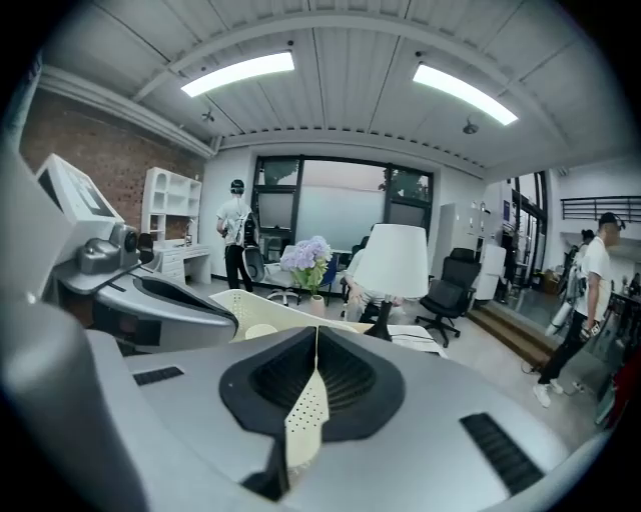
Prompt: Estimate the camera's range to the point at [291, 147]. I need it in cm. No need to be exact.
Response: About 240 centimetres from the camera.

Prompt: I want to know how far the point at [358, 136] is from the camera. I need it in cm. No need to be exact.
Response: The camera is 214 centimetres from the point at [358, 136].

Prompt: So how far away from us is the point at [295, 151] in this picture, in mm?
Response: 2523 millimetres or so.

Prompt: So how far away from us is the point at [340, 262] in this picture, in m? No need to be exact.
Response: Somewhere near 2.84 metres.

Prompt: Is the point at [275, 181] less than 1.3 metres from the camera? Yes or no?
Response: No.

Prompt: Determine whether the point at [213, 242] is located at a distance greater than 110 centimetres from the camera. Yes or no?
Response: Yes.

